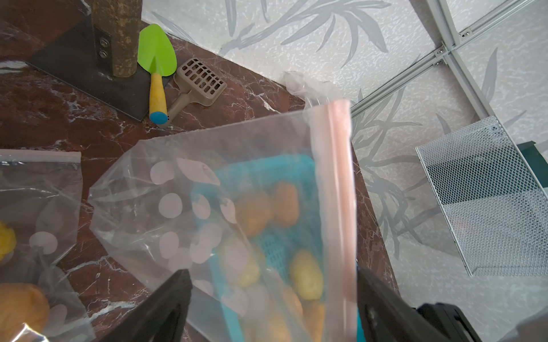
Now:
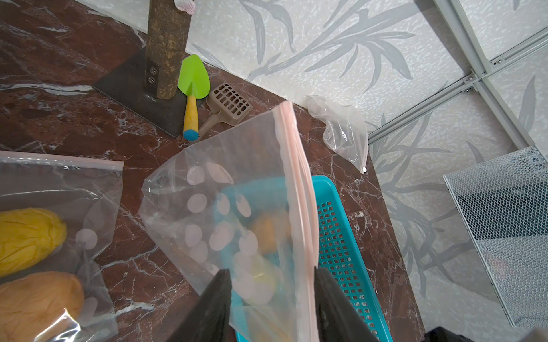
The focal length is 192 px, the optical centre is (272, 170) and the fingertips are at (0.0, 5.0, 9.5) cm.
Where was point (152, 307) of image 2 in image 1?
[133, 305]
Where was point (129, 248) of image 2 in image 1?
[99, 247]
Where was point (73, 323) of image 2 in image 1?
[38, 336]
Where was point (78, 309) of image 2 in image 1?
[42, 321]
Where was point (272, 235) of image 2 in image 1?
[254, 218]
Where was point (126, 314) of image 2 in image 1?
[103, 316]
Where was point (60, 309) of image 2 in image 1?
[18, 324]
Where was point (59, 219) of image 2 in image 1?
[3, 224]
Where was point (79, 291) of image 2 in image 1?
[40, 302]
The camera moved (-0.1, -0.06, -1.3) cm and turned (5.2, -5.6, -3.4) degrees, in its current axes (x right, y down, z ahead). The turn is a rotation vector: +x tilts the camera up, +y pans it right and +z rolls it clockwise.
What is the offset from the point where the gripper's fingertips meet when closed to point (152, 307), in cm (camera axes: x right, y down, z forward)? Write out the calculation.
In image 1: (133, 305)
Lens distortion: small
Corrected for the turn = (133, 305) rotated by (-5.2, 5.6, 3.4) degrees = (144, 314)
Parallax in x = 144 - 152 = -8 px, too small to triangulate
Estimated depth ~ 25.5 cm
Right of the camera ~ -16.0 cm
Down from the camera ~ 17.2 cm
Offset = (right, down, depth) - fingertips = (-16.0, 17.2, 25.5) - (0.0, 5.0, 9.5) = (-16.0, 12.2, 16.0) cm
Between the fingers? no
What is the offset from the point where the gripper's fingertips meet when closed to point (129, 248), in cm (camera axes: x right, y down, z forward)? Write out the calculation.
In image 1: (99, 247)
Lens distortion: small
Corrected for the turn = (99, 247) rotated by (-5.2, 5.6, 3.4) degrees = (120, 251)
Parallax in x = 120 - 129 = -9 px, too small to triangulate
Estimated depth ~ 26.5 cm
Right of the camera ~ -19.8 cm
Down from the camera ~ 10.1 cm
Offset = (right, down, depth) - fingertips = (-19.8, 10.1, 26.5) - (0.0, 5.0, 9.5) = (-19.8, 5.1, 17.0) cm
Between the fingers? no
